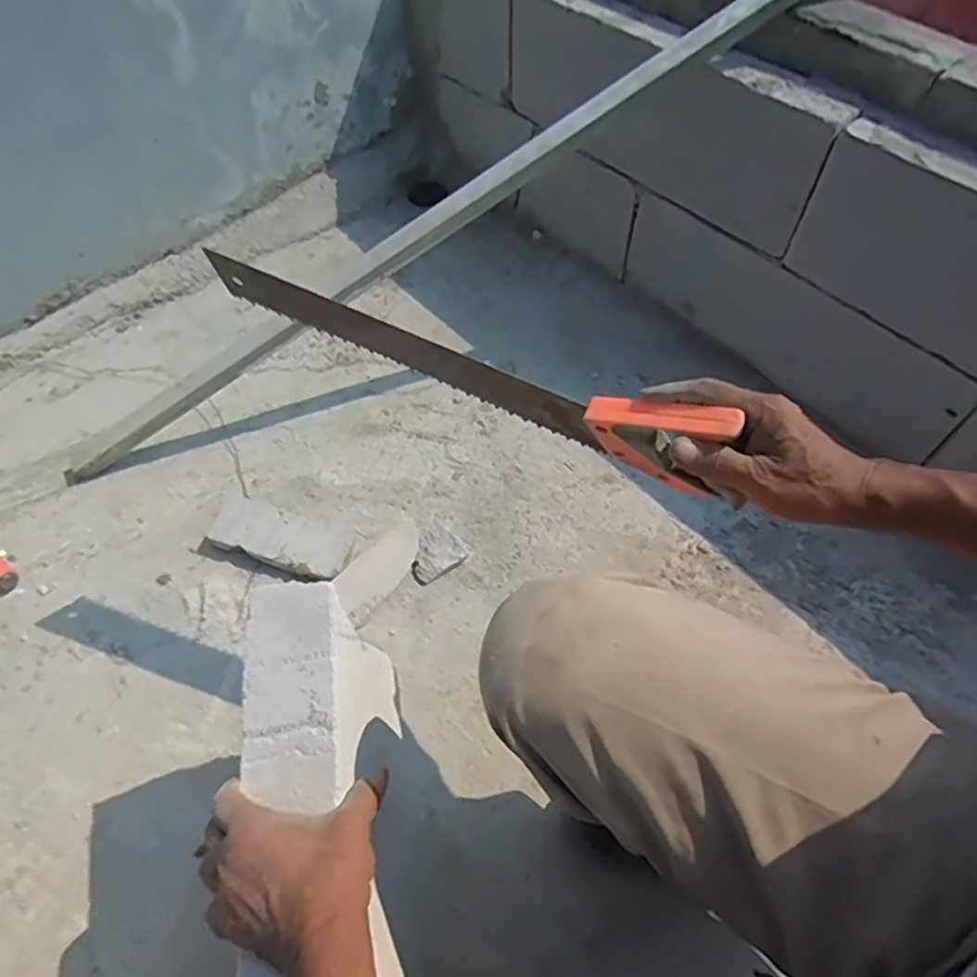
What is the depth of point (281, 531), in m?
0.901
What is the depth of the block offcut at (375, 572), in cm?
90.5
